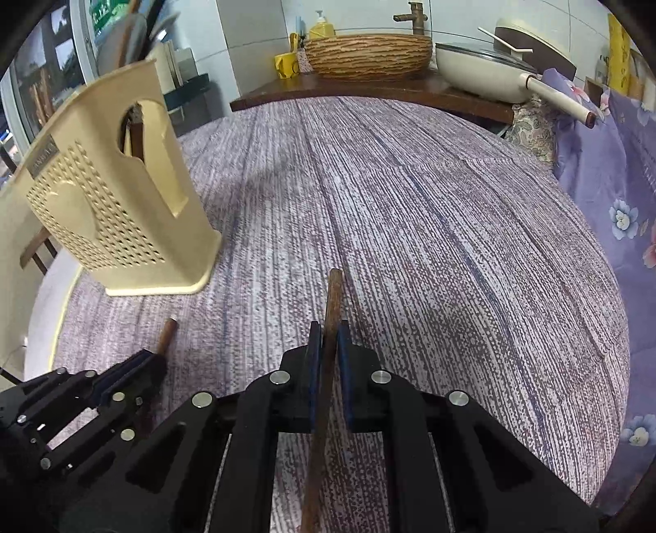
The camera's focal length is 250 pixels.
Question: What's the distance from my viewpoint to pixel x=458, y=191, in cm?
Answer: 20.2 cm

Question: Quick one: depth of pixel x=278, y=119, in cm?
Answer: 38.2 cm

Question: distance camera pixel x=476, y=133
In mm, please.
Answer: 286 mm

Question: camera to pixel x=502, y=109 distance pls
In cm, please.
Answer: 39.8 cm

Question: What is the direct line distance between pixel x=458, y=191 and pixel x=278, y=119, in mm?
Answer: 331 mm

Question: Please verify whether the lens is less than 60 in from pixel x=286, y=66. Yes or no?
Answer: Yes

